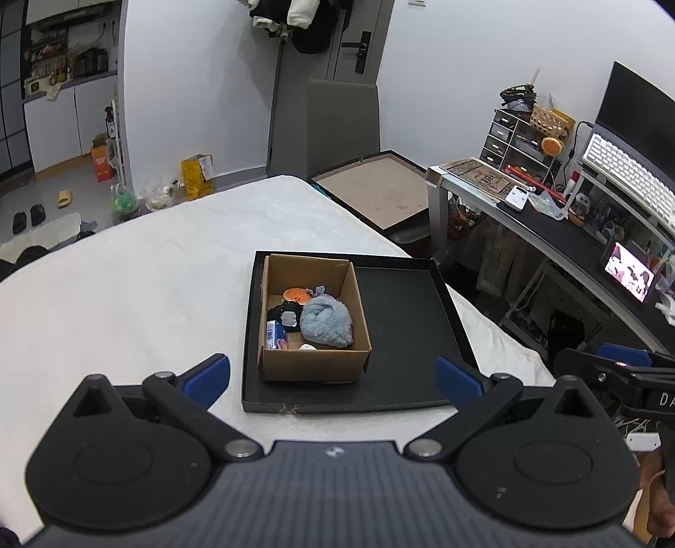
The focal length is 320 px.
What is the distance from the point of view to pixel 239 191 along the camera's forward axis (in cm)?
85.7

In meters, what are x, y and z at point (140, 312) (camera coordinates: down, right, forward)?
(0.059, -0.353, 0.497)

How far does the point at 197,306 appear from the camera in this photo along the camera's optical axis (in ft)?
1.751

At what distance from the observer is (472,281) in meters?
1.004

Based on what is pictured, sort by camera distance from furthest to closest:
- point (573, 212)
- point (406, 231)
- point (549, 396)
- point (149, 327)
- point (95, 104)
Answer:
point (95, 104)
point (406, 231)
point (573, 212)
point (149, 327)
point (549, 396)

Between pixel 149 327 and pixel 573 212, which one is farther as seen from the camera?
pixel 573 212

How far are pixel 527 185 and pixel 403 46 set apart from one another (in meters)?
0.721

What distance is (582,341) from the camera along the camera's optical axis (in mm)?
742

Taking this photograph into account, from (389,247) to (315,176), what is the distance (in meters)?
0.371

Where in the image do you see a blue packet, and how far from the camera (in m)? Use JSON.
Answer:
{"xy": [275, 334], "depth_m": 0.441}

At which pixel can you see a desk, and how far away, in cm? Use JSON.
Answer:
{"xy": [540, 218], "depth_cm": 56.7}

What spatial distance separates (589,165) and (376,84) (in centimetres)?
90.1

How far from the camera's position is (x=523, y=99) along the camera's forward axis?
2.142ft

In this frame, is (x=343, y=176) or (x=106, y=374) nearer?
(x=106, y=374)

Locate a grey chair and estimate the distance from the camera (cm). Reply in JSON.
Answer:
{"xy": [338, 126], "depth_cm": 100.9}

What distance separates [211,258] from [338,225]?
323 mm

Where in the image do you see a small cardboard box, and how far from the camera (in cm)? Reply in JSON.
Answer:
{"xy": [314, 362], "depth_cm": 40.9}

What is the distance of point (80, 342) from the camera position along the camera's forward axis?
418mm

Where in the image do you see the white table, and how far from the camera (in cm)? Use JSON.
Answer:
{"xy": [147, 286], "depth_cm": 54.7}

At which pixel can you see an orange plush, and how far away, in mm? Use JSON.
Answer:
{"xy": [297, 295], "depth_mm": 533}

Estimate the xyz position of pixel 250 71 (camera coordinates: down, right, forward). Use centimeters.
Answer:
(-114.7, -45.1, 139.5)

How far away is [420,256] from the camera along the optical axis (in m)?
0.960

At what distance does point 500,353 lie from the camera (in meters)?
0.549
